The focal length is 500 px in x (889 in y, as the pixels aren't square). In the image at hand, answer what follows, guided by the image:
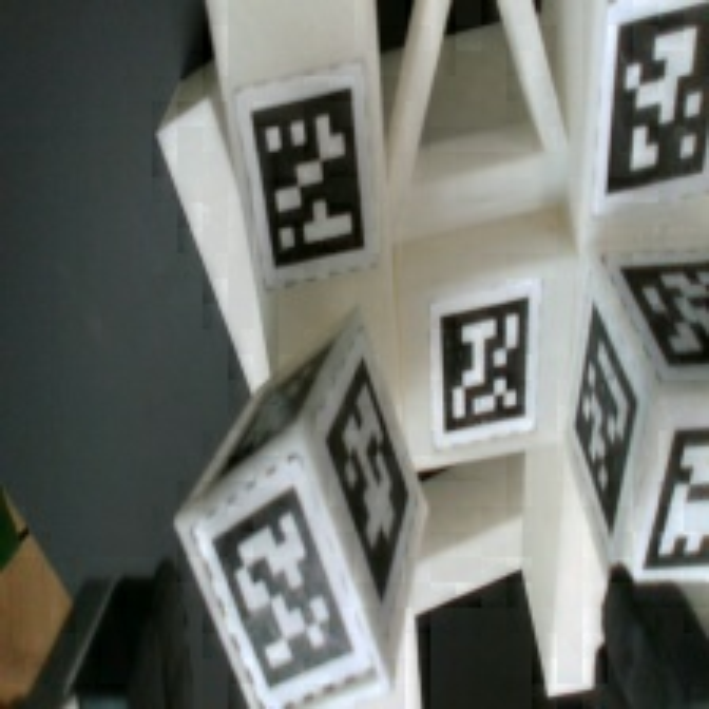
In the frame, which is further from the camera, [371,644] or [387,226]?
[387,226]

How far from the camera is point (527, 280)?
0.11 m

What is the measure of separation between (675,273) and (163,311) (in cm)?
19.9

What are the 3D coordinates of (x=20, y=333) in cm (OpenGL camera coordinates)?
(-15.6, 0.4, -23.1)

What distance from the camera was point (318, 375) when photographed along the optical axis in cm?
9.1

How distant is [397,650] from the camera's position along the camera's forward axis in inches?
3.49

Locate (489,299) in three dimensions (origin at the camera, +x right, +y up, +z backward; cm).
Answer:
(2.9, 0.6, -11.4)

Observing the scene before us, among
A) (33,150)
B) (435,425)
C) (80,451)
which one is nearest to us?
(435,425)

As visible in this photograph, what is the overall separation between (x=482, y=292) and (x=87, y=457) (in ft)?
0.73

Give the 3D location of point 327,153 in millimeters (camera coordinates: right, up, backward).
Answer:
(-6, 22, -101)

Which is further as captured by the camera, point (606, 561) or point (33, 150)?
point (33, 150)

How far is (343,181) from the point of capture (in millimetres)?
103

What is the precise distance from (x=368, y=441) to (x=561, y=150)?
0.187 ft

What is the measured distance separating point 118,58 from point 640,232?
18.1cm

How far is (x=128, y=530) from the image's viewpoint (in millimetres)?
272

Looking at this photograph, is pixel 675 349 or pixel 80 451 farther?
pixel 80 451

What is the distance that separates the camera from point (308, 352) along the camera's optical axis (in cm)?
11.1

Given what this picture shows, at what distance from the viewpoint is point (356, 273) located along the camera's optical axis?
110 mm

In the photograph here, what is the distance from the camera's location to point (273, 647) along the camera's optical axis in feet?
0.30

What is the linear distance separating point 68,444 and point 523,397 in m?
0.23

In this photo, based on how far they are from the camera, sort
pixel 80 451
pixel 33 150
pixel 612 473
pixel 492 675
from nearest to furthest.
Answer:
pixel 612 473 → pixel 33 150 → pixel 80 451 → pixel 492 675

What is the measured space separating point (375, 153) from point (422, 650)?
9.78 inches

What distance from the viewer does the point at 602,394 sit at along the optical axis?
0.10m
